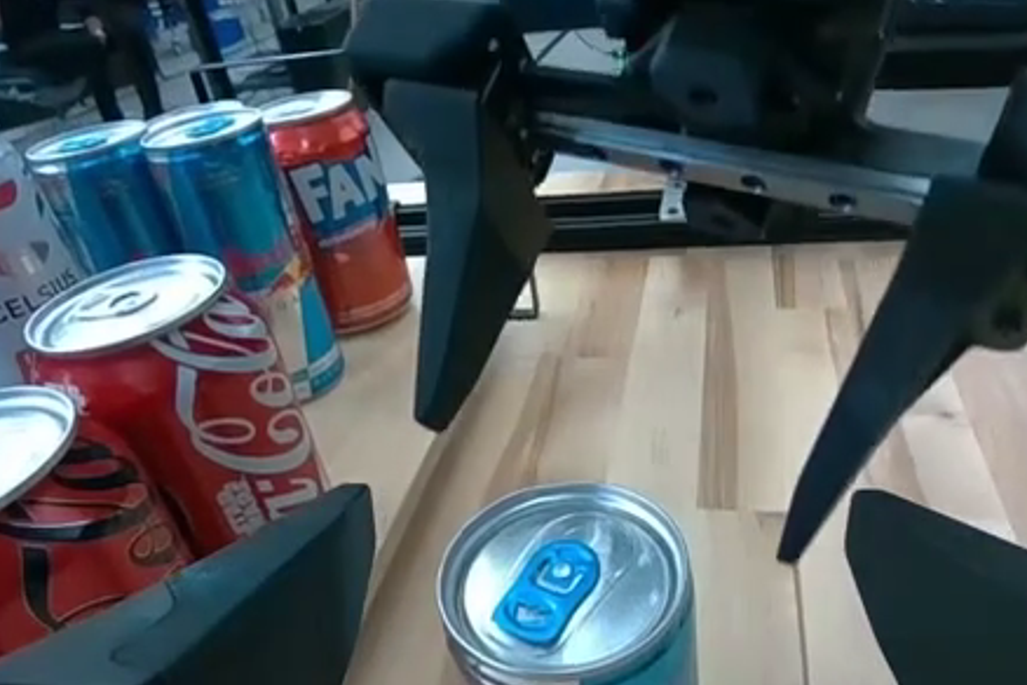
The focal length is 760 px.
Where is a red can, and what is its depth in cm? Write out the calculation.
Position in the image: (315, 120)
Endpoints: (308, 94), (373, 326)
Apparent size = √((373 - 308)² + (326 - 94)²) = 241 px
Actual size ≈ 12.6 cm
Distance from the camera = focal length × actual size / apparent size = 760 × 12.6 / 241 = 39.7 cm
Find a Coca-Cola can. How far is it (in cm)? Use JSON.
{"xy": [153, 346], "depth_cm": 19.5}
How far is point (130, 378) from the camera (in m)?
0.193
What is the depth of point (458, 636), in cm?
14.5
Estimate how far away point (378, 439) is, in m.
0.351
